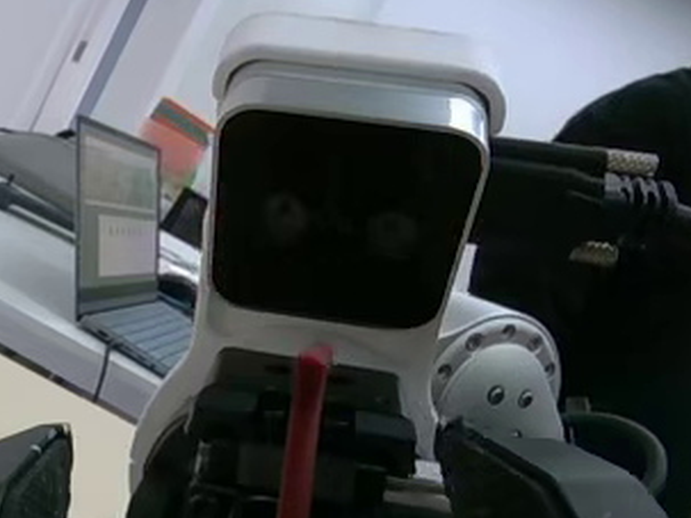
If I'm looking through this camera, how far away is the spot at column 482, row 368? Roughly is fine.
0.27 m.
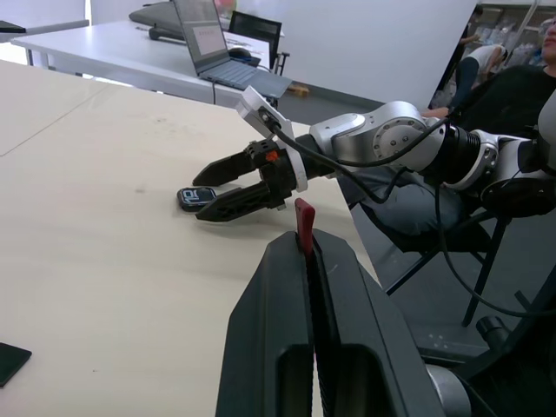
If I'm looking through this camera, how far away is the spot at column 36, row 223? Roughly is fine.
0.29 m.
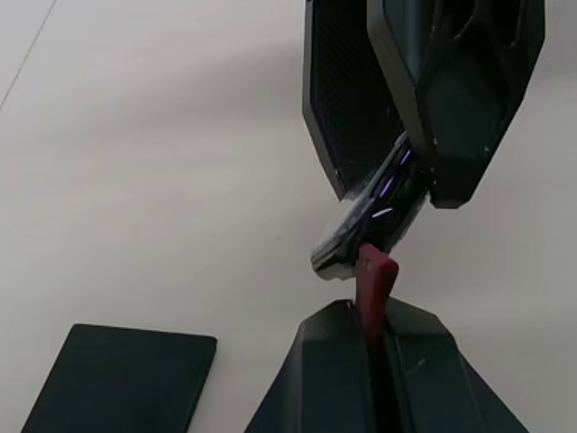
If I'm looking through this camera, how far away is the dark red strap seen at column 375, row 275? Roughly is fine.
0.08 m.
